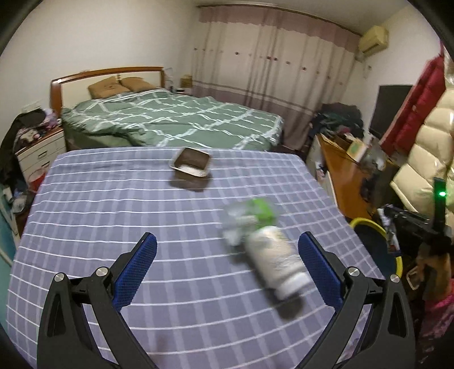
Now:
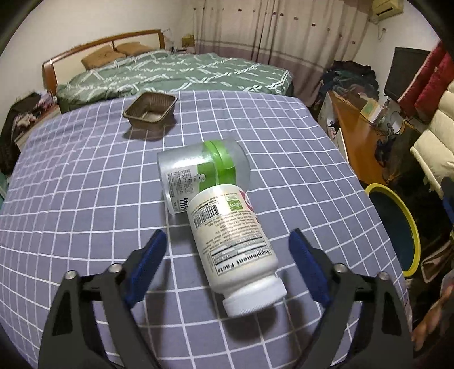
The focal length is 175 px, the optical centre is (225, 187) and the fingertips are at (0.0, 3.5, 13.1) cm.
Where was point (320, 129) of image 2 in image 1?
[315, 182]
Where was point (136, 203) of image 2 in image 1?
[200, 238]
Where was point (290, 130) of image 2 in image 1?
[294, 184]
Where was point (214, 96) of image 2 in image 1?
[236, 155]
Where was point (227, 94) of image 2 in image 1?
[244, 154]
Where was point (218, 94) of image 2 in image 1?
[237, 153]
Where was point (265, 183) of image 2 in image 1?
[282, 224]
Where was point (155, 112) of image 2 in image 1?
[192, 166]
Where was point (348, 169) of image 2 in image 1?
[336, 210]
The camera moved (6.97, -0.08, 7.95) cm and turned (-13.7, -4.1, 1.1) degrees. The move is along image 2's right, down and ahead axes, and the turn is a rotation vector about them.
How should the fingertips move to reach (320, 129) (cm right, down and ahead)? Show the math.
In image 1: (315, 182)
Lens distortion: too large to triangulate
Estimated depth ≈ 26.4 cm
Right of the camera ≈ 16.8 cm
Down from the camera ≈ -10.2 cm
From the fingertips = (right, down, depth) - fingertips = (16.8, -10.2, 26.4) - (0.0, 3.5, 13.1) = (16.8, -13.7, 13.3) cm
Between the fingers? no
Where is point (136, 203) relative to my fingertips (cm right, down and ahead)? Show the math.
In image 1: (200, 238)
Lens distortion: too large to triangulate
Estimated depth ≈ 15.3 cm
Right of the camera ≈ -8.6 cm
Down from the camera ≈ 1.5 cm
From the fingertips = (right, down, depth) - fingertips = (-8.6, 1.5, 15.3) - (0.0, 3.5, 13.1) = (-8.6, -2.0, 2.2) cm
Between the fingers? no
